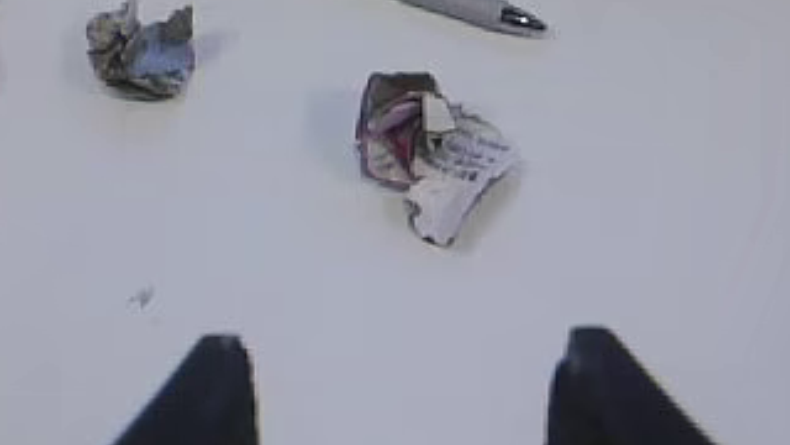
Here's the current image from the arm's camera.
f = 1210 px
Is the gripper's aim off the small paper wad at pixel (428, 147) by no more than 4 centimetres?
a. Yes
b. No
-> b
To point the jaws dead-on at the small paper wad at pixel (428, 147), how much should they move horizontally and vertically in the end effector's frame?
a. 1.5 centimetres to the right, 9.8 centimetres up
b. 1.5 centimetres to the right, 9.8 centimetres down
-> b
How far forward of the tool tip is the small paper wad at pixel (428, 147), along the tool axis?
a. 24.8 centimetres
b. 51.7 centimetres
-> a
